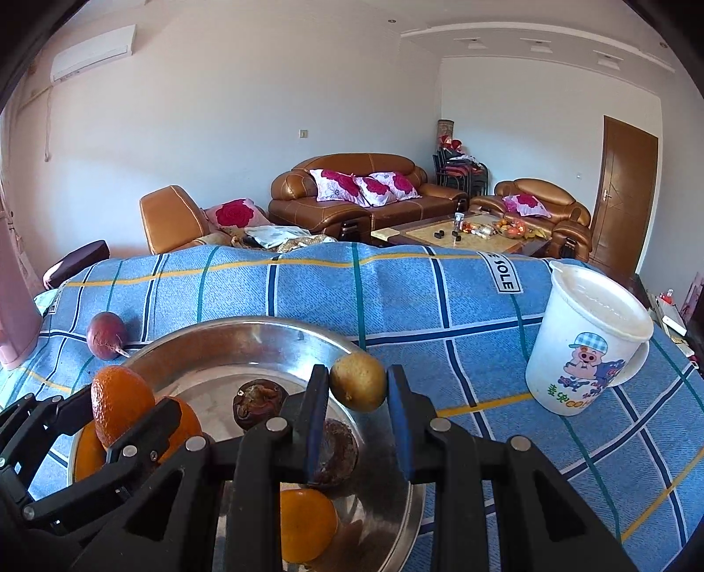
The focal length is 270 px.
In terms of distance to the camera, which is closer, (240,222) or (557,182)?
(240,222)

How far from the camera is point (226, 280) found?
0.240m

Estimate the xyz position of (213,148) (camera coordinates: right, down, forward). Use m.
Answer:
(-1.227, -1.342, 1.834)

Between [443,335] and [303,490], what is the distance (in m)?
0.177

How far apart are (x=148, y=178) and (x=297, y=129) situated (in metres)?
1.504

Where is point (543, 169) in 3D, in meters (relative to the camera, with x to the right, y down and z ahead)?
(2.570, -1.828, 2.694)

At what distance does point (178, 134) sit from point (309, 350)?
96.22 inches

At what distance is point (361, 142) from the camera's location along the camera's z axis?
2.797 meters

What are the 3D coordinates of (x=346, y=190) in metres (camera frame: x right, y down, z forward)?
(-0.076, -0.964, 2.176)

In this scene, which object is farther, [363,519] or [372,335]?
[372,335]

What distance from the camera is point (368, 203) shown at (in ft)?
7.435

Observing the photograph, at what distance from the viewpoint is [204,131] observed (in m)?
1.708

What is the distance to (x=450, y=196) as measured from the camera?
2.912m

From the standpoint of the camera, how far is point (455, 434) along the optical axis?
68 mm

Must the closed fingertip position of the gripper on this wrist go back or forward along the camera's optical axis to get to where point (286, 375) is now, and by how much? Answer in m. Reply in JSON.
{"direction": "forward", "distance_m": 0.072}

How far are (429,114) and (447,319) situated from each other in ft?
14.196

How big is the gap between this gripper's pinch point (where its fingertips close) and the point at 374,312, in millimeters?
112

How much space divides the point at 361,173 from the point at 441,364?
109.20 inches

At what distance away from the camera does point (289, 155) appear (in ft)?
7.689

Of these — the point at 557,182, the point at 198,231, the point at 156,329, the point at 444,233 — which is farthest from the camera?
the point at 557,182

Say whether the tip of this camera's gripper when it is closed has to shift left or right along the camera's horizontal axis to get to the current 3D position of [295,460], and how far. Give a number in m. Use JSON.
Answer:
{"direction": "left", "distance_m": 0.017}

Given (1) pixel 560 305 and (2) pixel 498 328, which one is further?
(2) pixel 498 328

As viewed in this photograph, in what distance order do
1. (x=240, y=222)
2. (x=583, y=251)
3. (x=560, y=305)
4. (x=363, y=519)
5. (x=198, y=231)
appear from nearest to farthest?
(x=363, y=519)
(x=560, y=305)
(x=198, y=231)
(x=240, y=222)
(x=583, y=251)

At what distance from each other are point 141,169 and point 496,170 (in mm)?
4266

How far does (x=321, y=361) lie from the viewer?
0.192 metres

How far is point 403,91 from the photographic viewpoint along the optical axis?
2816 millimetres

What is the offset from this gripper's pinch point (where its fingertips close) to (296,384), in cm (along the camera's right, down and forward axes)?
(-4.6, 2.5, 6.7)
